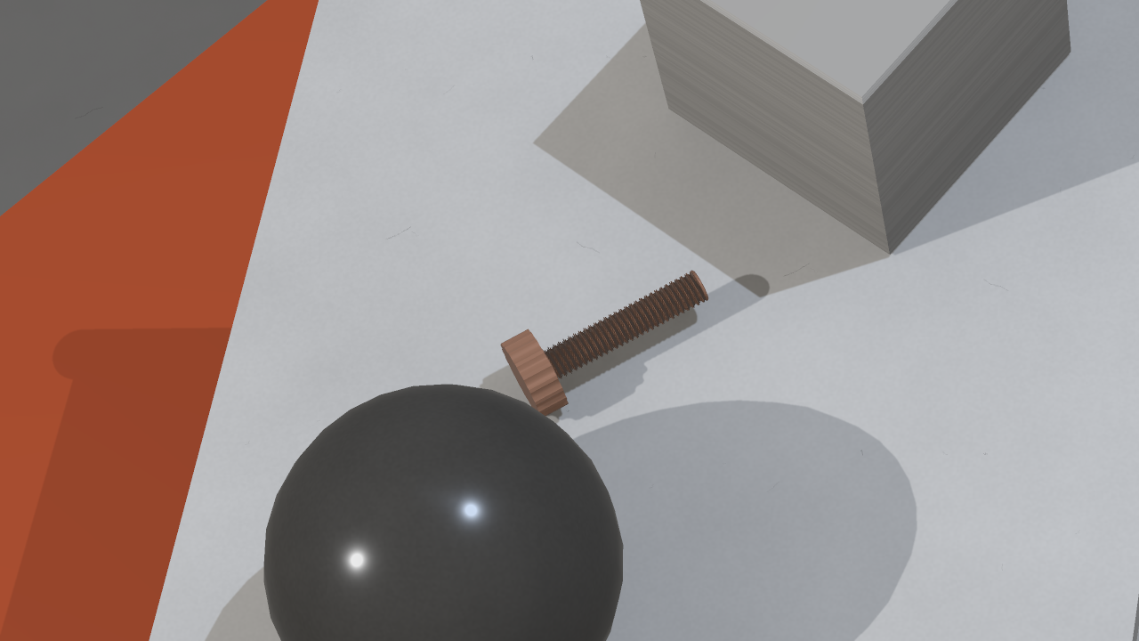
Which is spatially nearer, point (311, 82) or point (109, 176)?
point (311, 82)

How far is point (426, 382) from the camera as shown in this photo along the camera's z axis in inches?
24.98

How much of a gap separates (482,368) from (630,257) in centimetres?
3.2

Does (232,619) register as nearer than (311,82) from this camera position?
Yes

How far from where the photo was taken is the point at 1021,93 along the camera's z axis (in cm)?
63.7

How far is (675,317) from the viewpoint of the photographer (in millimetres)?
632

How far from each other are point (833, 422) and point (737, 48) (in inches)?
2.54

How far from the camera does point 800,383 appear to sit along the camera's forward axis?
24.51 inches

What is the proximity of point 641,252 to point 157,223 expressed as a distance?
0.392m

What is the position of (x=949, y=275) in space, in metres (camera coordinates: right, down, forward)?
(0.064, -0.008, 0.628)

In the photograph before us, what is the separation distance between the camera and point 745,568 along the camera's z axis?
1.994ft

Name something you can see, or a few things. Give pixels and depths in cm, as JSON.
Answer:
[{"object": "bolt", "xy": [593, 341], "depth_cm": 62.2}]

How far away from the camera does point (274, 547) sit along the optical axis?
1.882ft

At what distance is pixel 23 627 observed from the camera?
3.146 feet

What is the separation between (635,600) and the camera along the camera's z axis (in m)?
0.608

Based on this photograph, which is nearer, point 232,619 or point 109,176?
point 232,619

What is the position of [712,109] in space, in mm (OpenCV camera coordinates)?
(25, -36, 637)
